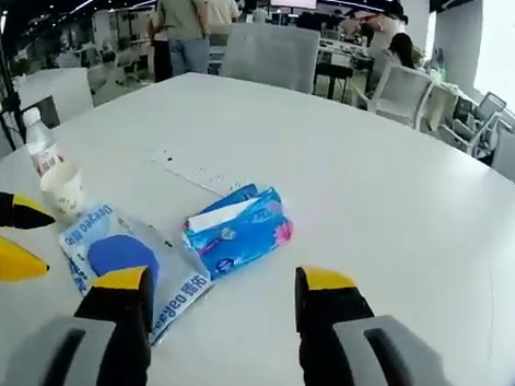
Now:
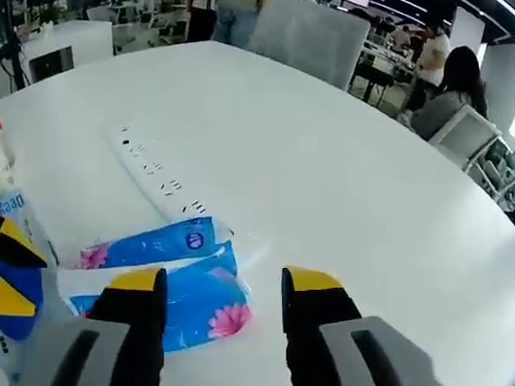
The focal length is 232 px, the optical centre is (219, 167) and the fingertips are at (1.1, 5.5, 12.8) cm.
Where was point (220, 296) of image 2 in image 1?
[275, 218]
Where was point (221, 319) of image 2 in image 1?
[278, 232]
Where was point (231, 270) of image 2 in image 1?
[277, 200]
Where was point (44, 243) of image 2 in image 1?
[146, 228]
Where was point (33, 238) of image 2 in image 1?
[133, 229]
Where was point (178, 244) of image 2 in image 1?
[240, 198]
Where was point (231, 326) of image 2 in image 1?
[284, 235]
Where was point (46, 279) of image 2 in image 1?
[159, 249]
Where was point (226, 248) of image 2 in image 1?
[271, 190]
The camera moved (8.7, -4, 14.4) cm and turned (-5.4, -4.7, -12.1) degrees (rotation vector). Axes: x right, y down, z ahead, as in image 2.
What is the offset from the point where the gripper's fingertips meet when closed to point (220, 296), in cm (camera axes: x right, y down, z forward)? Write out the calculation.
In image 1: (275, 218)
Lens distortion: too large to triangulate
Estimated depth ≈ 15.1 cm
Right of the camera ≈ 0.1 cm
Down from the camera ≈ 9.5 cm
Offset = (right, down, depth) - fingertips = (0.1, 9.5, 15.1) - (1.1, 5.5, 12.8) = (-1.0, 4.0, 2.3) cm
If I closed now, would that point be between the fingertips? no
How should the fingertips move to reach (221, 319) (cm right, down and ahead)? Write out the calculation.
In image 1: (278, 232)
Lens distortion: too large to triangulate
Estimated depth ≈ 14.9 cm
Right of the camera ≈ 0.2 cm
Down from the camera ≈ 11.6 cm
Offset = (right, down, depth) - fingertips = (0.2, 11.6, 14.9) - (1.1, 5.5, 12.8) = (-0.9, 6.1, 2.1) cm
If I closed now, would that point be between the fingertips? no
